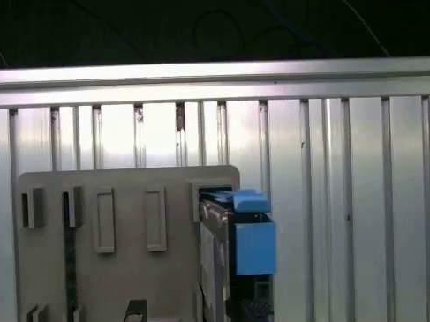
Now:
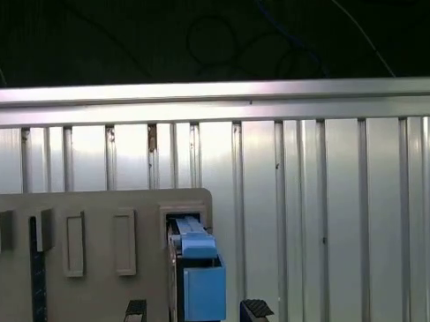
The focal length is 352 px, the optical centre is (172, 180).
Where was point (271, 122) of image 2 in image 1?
[297, 101]
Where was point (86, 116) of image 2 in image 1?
[115, 96]
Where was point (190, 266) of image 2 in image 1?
[241, 222]
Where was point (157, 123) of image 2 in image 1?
[185, 101]
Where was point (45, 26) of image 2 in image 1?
[51, 21]
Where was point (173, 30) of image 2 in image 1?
[179, 25]
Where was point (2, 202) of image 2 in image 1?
[32, 180]
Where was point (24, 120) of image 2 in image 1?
[53, 99]
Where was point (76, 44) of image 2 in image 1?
[82, 39]
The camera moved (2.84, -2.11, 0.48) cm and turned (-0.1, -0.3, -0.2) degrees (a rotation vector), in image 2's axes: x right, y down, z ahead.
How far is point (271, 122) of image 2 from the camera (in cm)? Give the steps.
Match in image 1: (297, 101)
Lens distortion: small
Without the rotation = (297, 101) rotated by (0.1, 0.3, 0.2) degrees = (299, 101)
Shift in x = 299 − 271 = 28 px
Pixels from centre = 299 − 172 = 127 px
Depth = (focal length × move right − pixels from centre × move ahead) ÷ shift = (352 × 2.84 − 127 × 0.48) ÷ 28 = (999.68 − 60.96) ÷ 28 = 938.72 ÷ 28 = 33.5 cm
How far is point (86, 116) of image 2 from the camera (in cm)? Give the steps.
Match in image 1: (115, 96)
Lens distortion: small
Without the rotation = (115, 96) rotated by (0.1, 0.3, 0.2) degrees = (117, 95)
Shift in x = 117 − 86 = 31 px
Pixels from centre = 117 − 172 = -55 px
Depth = (focal length × move right − pixels from centre × move ahead) ÷ shift = (352 × 2.84 − (-55) × 0.48) ÷ 31 = (999.68 − (-26.4)) ÷ 31 = 1026.08 ÷ 31 = 33.1 cm
